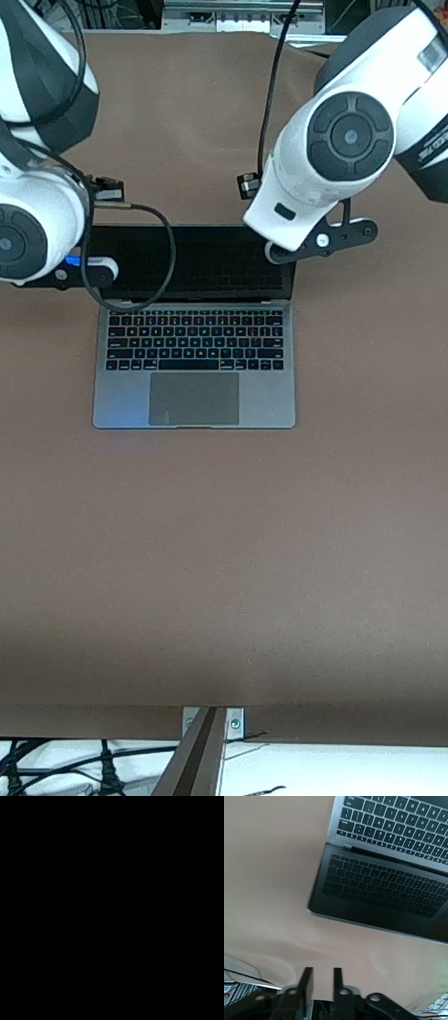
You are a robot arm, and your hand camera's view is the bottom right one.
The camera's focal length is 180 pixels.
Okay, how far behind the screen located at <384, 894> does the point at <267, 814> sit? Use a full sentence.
Compared with the screen located at <384, 894>, the point at <267, 814> is farther from the lens by 74mm.
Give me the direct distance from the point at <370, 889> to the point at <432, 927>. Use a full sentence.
A straight line from the point at <370, 889> to the point at <432, 927> would be 86mm long.
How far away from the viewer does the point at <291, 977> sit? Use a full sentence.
The point at <291, 977> has a depth from the camera of 575mm.
